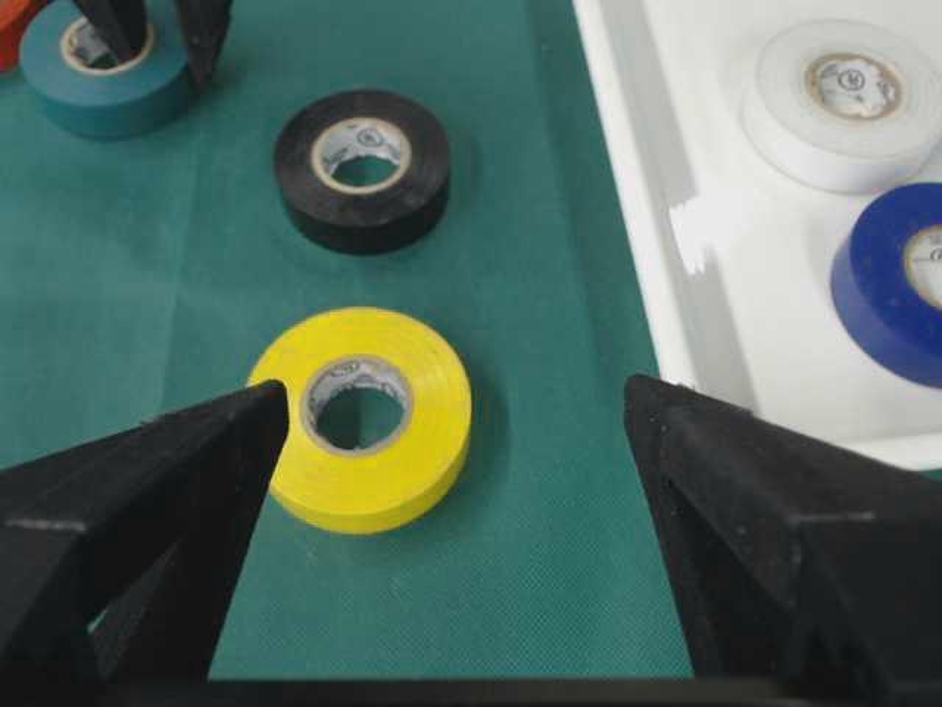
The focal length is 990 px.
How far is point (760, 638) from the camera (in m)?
0.120
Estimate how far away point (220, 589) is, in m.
0.138
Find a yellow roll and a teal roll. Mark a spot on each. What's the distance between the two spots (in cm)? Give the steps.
Yellow roll: pixel (399, 472), depth ≈ 31.2 cm
Teal roll: pixel (111, 96), depth ≈ 40.5 cm
Difference across the image ≈ 18.5 cm
Depth difference = 40.5 - 31.2 = 9.3 cm
Distance = sqrt(difference across the image^2 + depth difference^2) = sqrt(18.5^2 + 9.3^2) = 20.7 cm
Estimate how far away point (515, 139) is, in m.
0.404
